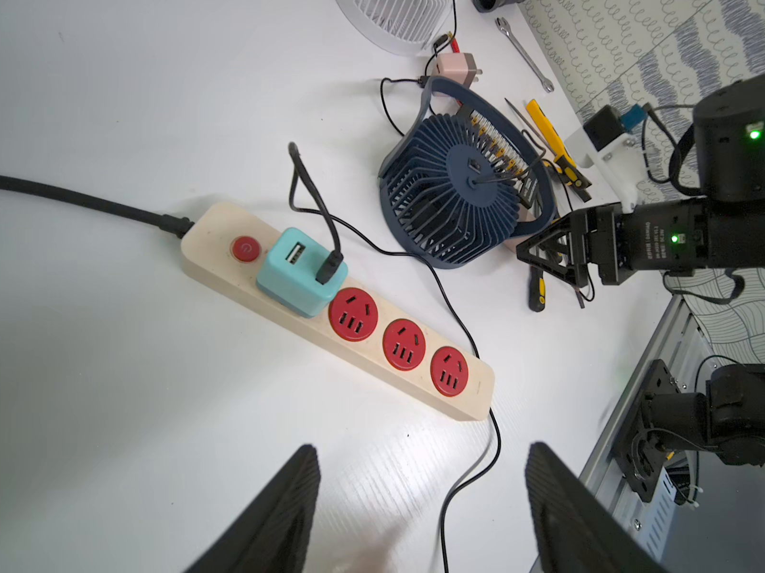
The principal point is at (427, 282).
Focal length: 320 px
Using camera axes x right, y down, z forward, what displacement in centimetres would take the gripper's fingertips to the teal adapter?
[-6.8, -5.5, 7.7]
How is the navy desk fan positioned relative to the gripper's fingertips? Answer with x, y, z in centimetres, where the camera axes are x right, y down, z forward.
[2.0, -11.5, 18.1]
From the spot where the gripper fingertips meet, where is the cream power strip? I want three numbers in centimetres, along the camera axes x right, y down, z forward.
[4.0, 4.0, 16.9]
